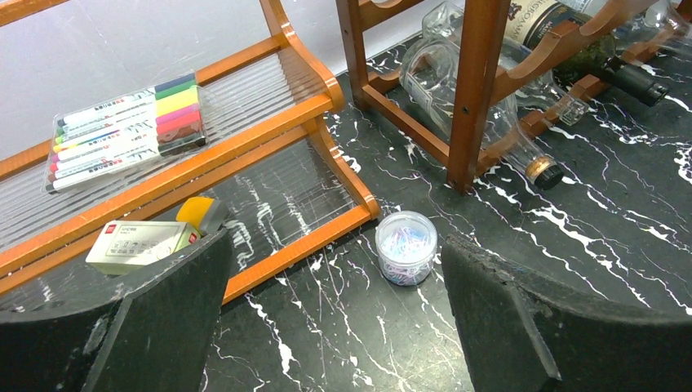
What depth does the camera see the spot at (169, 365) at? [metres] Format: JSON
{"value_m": 0.10}
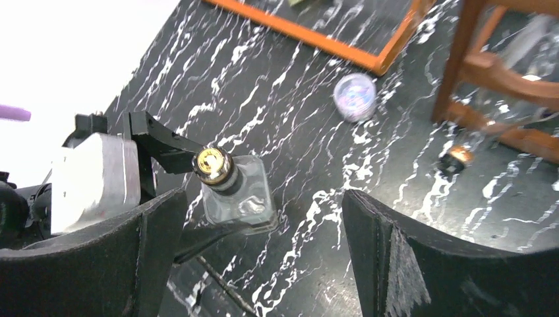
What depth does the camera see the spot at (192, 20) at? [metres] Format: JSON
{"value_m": 0.67}
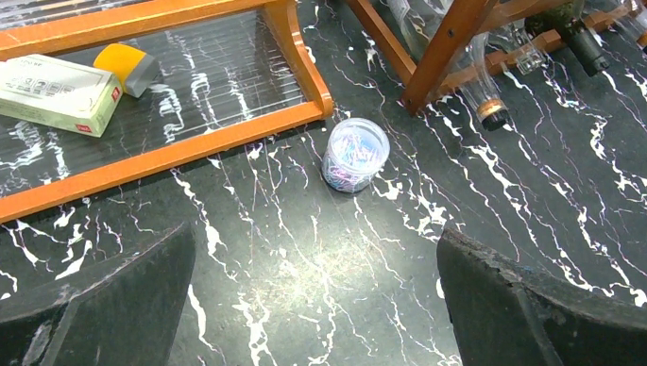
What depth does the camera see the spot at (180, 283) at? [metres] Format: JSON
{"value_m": 0.14}
